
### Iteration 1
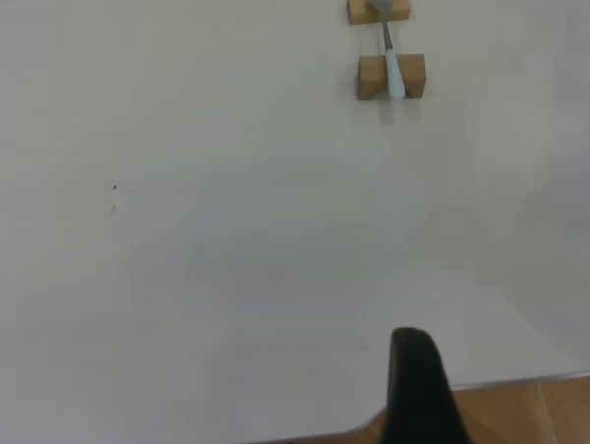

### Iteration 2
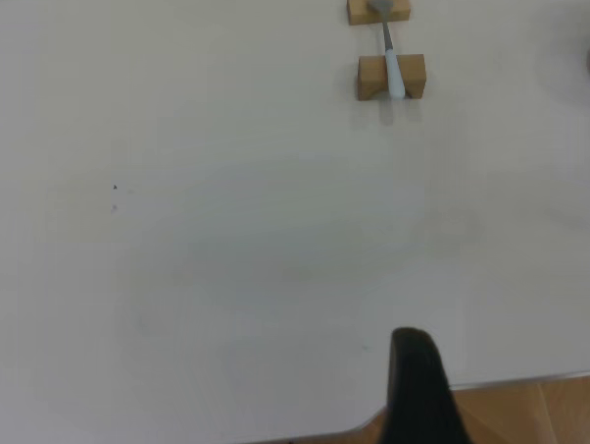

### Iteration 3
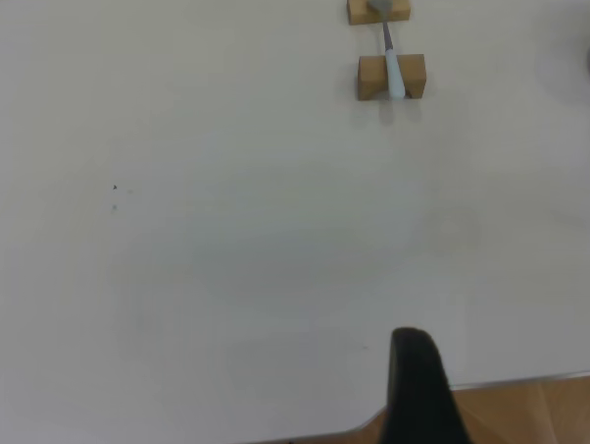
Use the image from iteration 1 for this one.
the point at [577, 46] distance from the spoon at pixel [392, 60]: 198mm
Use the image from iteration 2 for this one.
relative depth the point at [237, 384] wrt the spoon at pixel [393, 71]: -77mm
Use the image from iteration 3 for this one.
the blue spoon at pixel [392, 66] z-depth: 544mm
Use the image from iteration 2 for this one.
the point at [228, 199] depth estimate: 538mm
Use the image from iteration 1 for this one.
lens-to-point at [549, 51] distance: 595mm
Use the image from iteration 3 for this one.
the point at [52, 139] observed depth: 576mm
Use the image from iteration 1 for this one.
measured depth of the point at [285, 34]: 622mm
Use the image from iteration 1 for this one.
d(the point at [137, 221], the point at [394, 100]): 265mm
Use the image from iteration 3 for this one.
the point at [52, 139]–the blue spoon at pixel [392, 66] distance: 324mm
